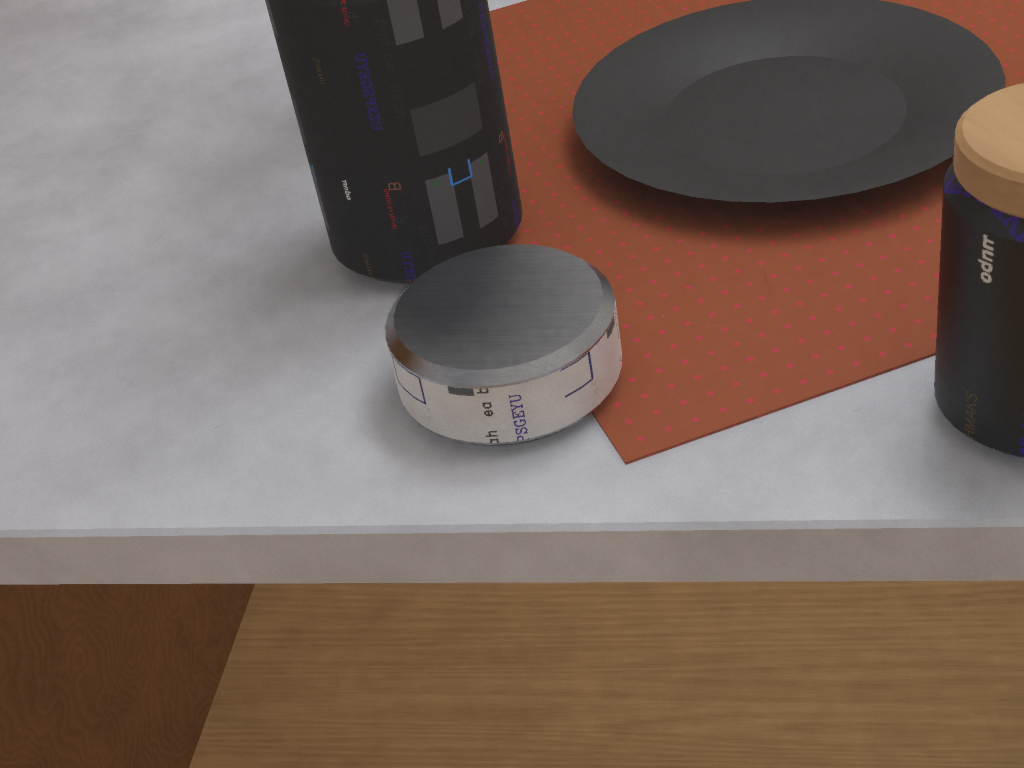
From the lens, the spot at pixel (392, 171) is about 566 mm away.
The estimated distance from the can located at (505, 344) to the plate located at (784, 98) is 244 mm.
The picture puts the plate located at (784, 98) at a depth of 675 mm.
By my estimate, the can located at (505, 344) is 506 mm from the camera.
